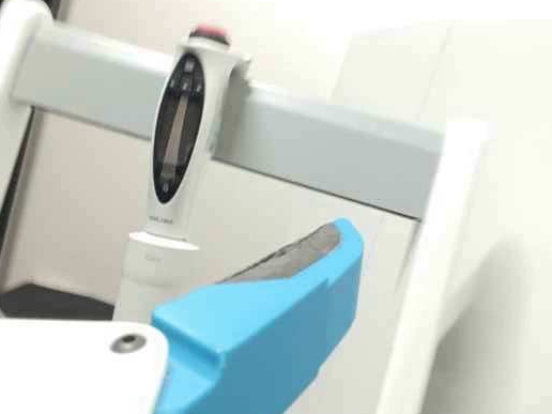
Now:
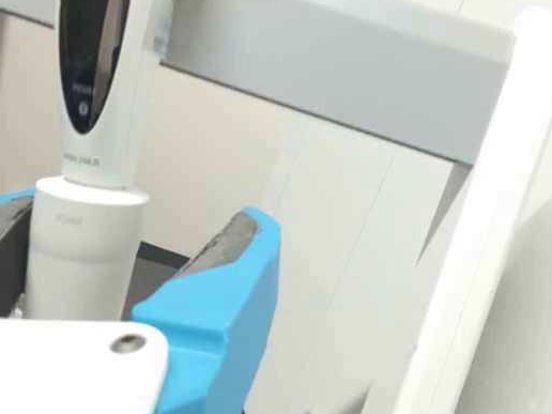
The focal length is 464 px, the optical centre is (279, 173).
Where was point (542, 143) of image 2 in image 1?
[466, 204]
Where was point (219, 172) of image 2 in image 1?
[234, 247]
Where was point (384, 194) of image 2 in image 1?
[376, 252]
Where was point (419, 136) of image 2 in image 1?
[385, 201]
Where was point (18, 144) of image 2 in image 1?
[48, 227]
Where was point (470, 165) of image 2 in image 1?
[419, 219]
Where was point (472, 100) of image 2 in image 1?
[418, 176]
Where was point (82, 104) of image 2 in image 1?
[165, 184]
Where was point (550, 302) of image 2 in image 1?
[498, 325]
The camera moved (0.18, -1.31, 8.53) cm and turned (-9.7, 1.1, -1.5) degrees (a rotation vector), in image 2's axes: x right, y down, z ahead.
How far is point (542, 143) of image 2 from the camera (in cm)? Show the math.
Same point in image 1: (466, 204)
Lens distortion: small
With the camera's turn undone = (466, 204) rotated by (9.7, -1.1, 1.5) degrees = (456, 130)
Disparity in x = 456 - 542 = -86 px
Pixels from centre = 456 - 279 = 177 px
Depth = (focal length * move right - pixels from centre * move ahead) / disparity = (464 * 0.18 - 177 * 8.53) / (-86) = (83.52 - 1509.81) / (-86) = -1426.29 / (-86) = 16.6 cm
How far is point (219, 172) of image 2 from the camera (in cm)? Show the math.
Same point in image 1: (234, 247)
Lens distortion: small
With the camera's turn undone = (234, 247) rotated by (9.7, -1.1, 1.5) degrees = (225, 167)
Disparity in x = 225 - 219 = 6 px, too small to triangulate
Estimated depth ~ 99.8 cm
